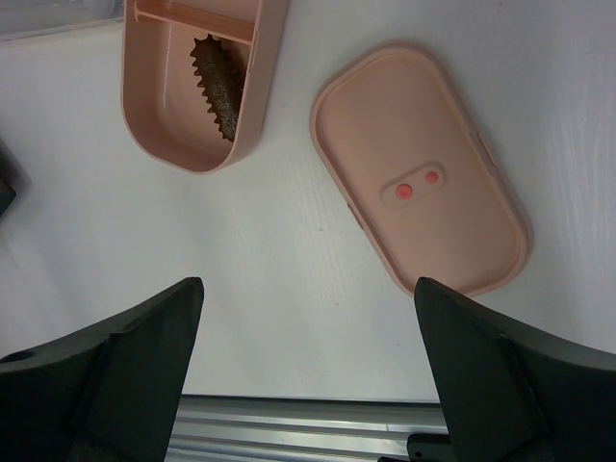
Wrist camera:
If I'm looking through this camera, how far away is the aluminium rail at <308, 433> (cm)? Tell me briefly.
It's about 39.9 cm away.
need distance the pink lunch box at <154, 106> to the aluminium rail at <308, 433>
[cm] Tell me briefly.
Somewhere around 35.3 cm.
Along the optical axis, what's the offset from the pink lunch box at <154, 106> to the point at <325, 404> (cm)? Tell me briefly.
by 6.8 cm
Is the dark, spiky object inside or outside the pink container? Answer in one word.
Inside
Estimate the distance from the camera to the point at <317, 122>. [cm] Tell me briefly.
That's 27.2 cm.
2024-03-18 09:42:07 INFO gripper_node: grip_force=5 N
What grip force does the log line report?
5 N
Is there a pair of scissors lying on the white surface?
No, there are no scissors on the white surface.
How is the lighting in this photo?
The lighting is rather dim, with soft shadows on the white surface.
